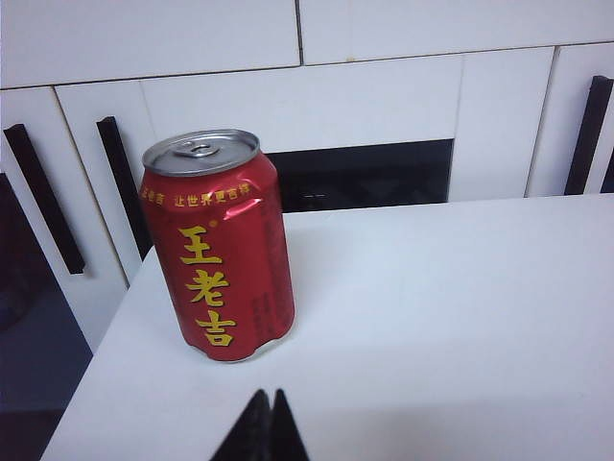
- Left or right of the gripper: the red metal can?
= left
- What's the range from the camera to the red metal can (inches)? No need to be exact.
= 8
